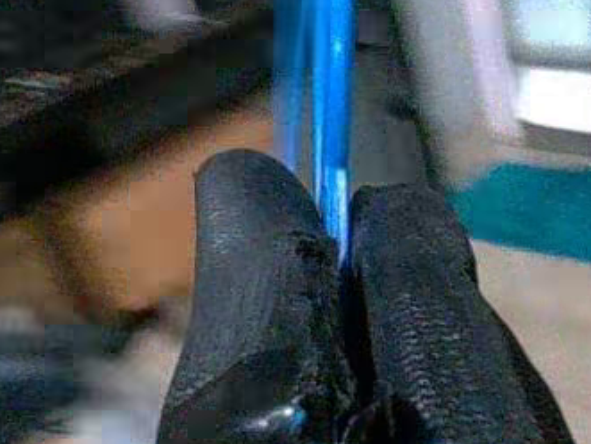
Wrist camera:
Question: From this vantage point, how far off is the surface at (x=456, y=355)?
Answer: 6.5 centimeters

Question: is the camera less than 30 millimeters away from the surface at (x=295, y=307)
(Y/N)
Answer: N

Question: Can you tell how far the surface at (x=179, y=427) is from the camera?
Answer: 6.3 centimeters

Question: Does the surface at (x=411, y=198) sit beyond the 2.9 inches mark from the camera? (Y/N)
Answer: Y

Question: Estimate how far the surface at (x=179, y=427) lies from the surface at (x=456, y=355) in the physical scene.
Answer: 2.5 centimeters

